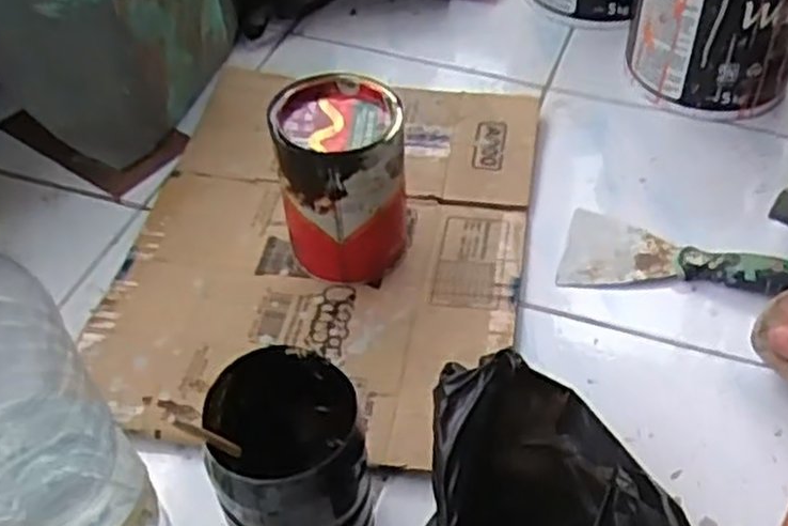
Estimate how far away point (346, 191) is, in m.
0.607
